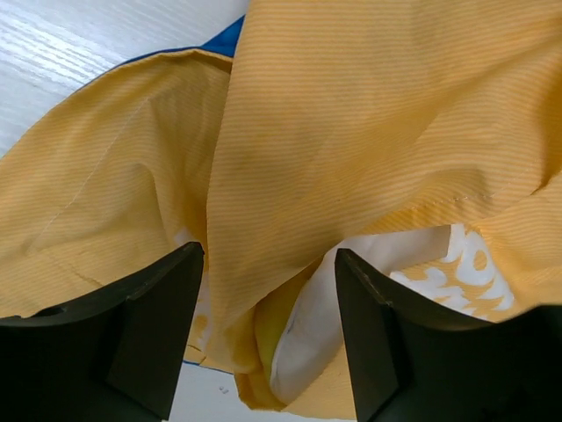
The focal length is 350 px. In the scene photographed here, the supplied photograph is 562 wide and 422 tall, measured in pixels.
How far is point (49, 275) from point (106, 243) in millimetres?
39

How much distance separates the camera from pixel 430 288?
16.2 centimetres

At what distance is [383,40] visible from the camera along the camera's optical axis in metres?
0.16

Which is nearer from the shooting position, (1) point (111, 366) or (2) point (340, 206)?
(1) point (111, 366)

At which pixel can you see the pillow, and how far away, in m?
[329, 321], 0.170 m

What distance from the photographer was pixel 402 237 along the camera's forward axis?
0.16m

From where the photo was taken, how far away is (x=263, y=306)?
0.629 feet

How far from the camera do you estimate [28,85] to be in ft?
0.57

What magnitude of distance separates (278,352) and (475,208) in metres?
0.12

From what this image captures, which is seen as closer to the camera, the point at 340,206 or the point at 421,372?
the point at 421,372

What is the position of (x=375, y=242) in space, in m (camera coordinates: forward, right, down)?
(0.165, 0.045, 0.013)

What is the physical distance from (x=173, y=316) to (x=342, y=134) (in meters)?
0.11

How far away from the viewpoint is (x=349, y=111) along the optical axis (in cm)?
15.8

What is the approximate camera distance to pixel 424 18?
6.06 inches

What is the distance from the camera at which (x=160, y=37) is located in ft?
0.62

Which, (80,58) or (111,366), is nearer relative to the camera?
(111,366)

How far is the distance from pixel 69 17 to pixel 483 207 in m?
0.21

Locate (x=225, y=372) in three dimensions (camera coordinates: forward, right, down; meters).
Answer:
(0.264, -0.043, 0.122)
